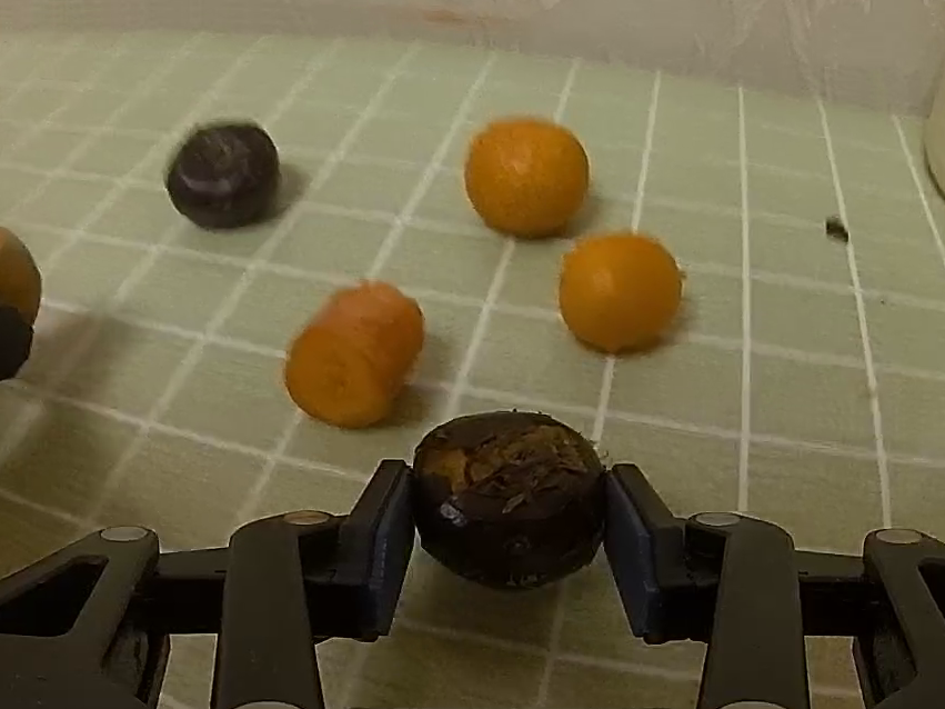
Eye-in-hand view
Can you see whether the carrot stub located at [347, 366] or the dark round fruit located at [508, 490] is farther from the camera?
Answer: the carrot stub
